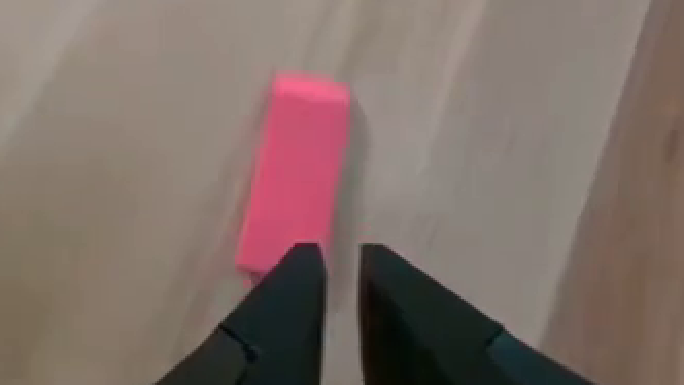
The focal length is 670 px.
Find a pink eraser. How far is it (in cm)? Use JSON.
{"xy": [295, 173], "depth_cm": 15.6}
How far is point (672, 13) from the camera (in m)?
0.189
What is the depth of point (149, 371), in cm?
14.4
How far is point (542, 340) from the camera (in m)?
0.159
